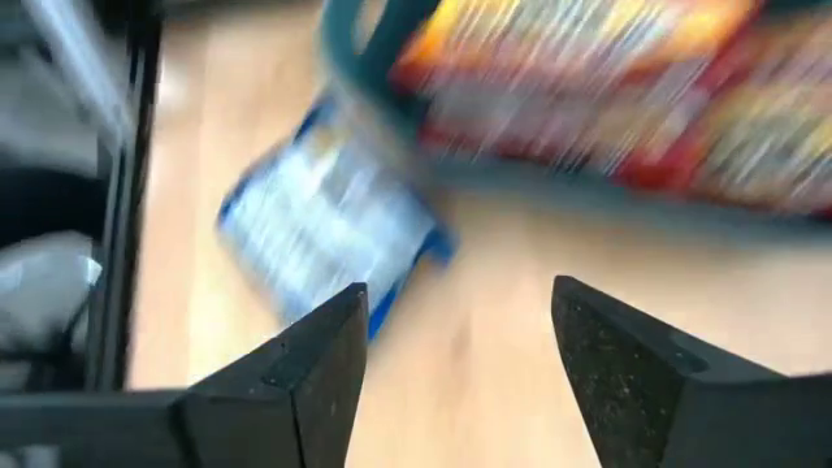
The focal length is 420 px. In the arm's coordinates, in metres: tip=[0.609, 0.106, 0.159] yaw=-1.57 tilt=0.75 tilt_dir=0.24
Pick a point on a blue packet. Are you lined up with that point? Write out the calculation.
Blue packet: pixel (332, 215)
Spot straight below the gripper: (488, 357)
Offset right in the image ≈ -0.098 m
Offset up in the image ≈ 0.092 m
Image right, in the arm's axes = (cos(yaw), sin(yaw)) = (cos(-1.57), sin(-1.57)) = (0.001, -1.000)
Image up, in the arm's axes = (-sin(yaw), cos(yaw)) = (1.000, 0.001)
Move = offset right × image right + offset up × image up = -0.098 × (0.001, -1.000) + 0.092 × (1.000, 0.001) = (0.092, 0.098) m
Goal = tip + move = (0.609, 0.106) + (0.092, 0.098) = (0.701, 0.204) m
Length of the move = √(0.092² + 0.098²) = 0.134 m
Lined up (within 0.02 m)? 0.134 ≥ 0.02, so no
